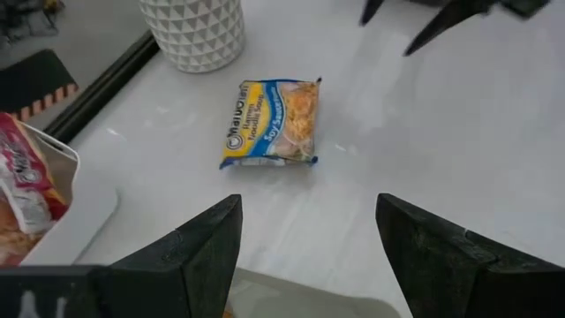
<question>I need the width of the blue-and-yellow noodle packet. Use cm. Roughly is fine. Number only.</question>
<answer>10</answer>
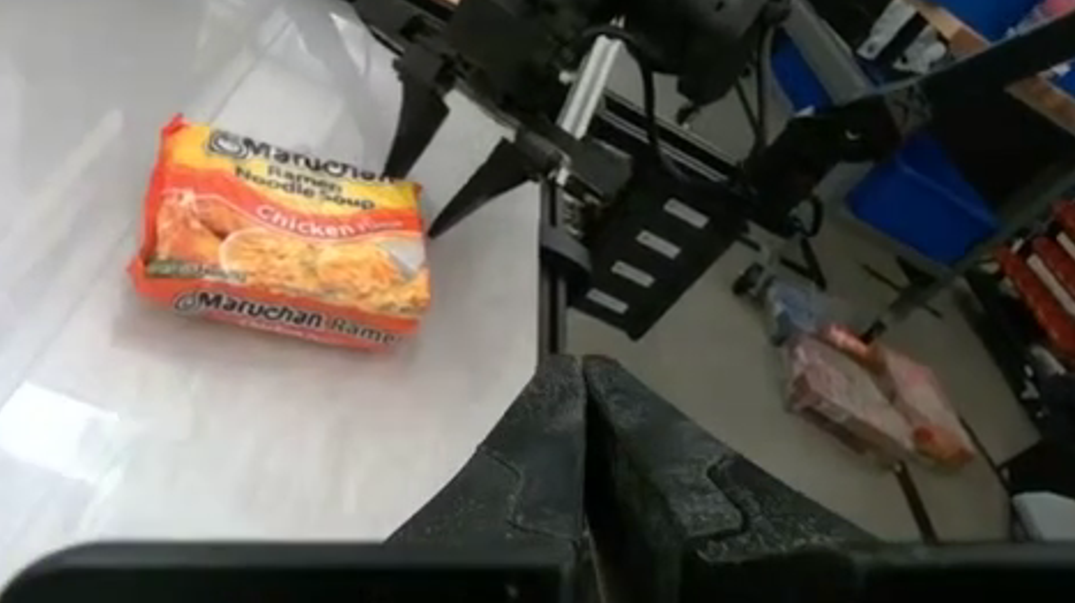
<question>I need the width of the orange-red crinkly plastic chicken-flavour packet. Use cm. Roughly is fine. Number only.</question>
<answer>12</answer>
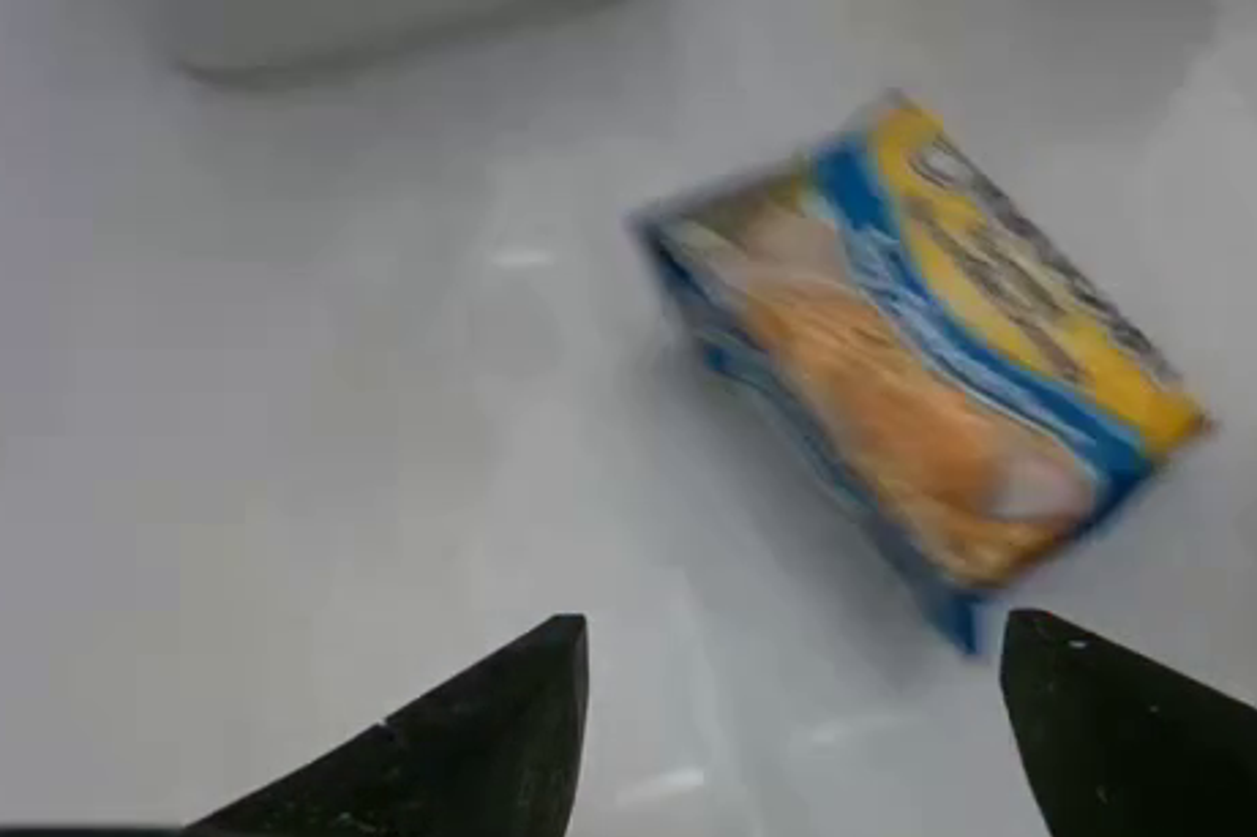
<question>I need the width of the crinkled packet. Use cm. Roughly is fine. Number only.</question>
<answer>12</answer>
